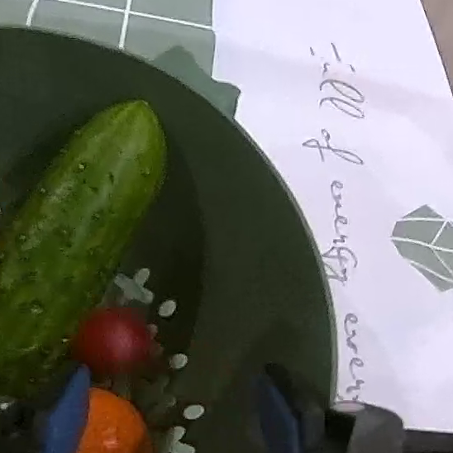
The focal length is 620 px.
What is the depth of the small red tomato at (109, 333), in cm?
20.1
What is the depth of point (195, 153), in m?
0.199
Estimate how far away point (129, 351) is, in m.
0.199
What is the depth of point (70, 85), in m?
0.206
